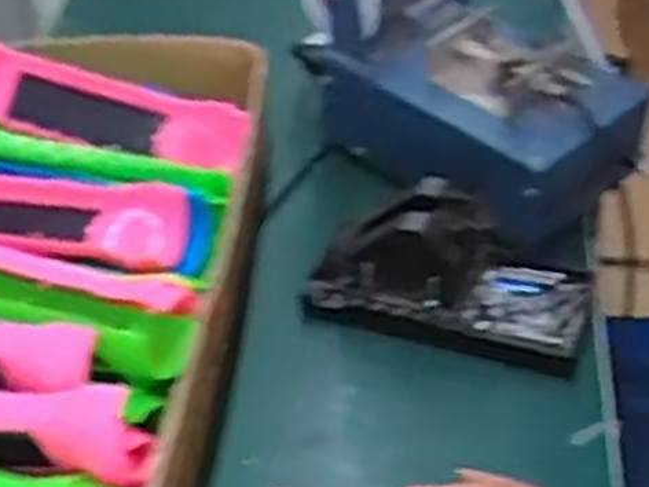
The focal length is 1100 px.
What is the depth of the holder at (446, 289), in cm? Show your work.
Edge pixels: (324, 251), (590, 317)
True size ≈ 15.5 cm
Size in pixels = √((590 − 324)² + (317 − 251)²) = 274 px
Depth = focal length × true size / size in pixels = 1100 × 15.5 / 274 = 62.2 cm
